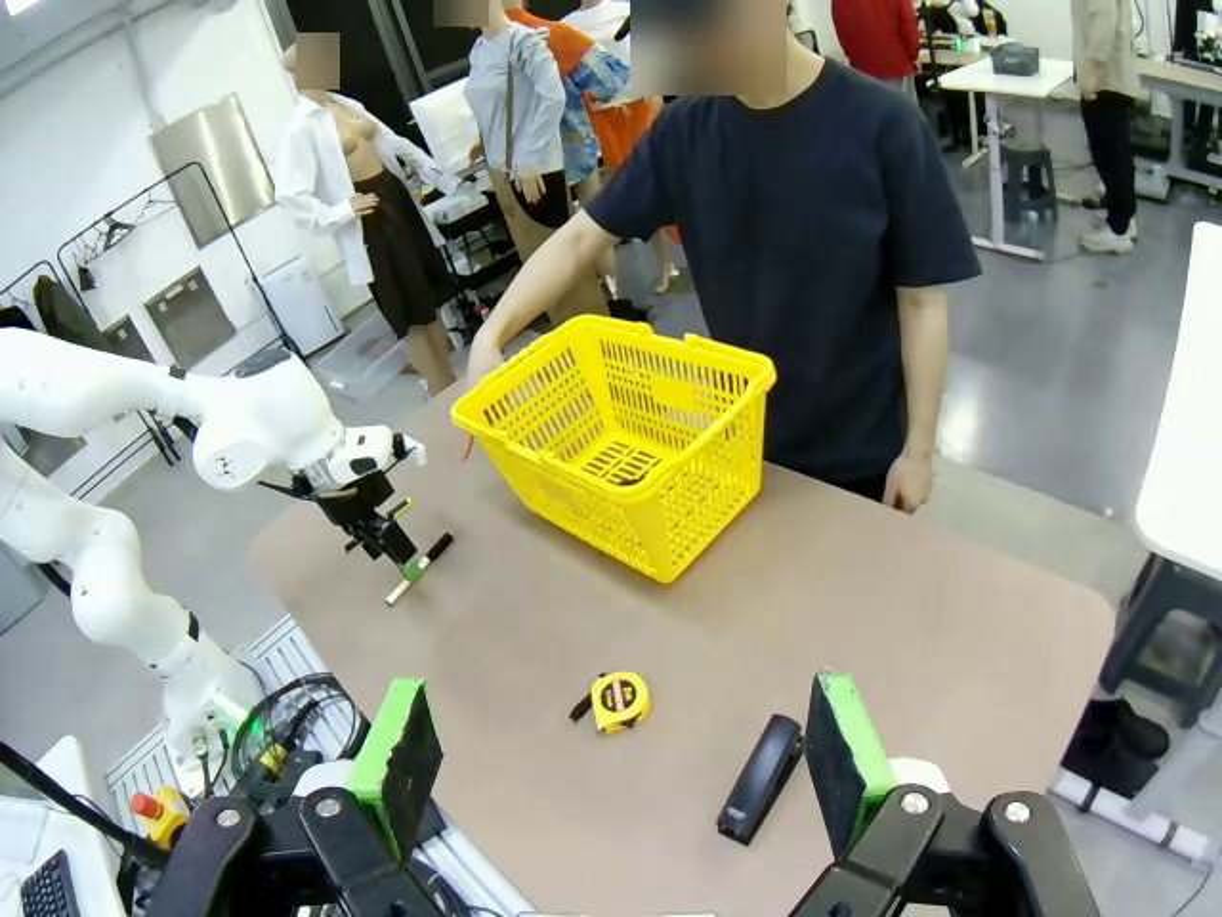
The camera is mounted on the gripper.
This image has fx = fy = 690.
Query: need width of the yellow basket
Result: 0.372 meters, roughly.
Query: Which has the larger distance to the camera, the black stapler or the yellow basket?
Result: It would be the yellow basket.
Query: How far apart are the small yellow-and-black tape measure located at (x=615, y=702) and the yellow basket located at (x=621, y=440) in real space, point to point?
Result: approx 0.448 meters
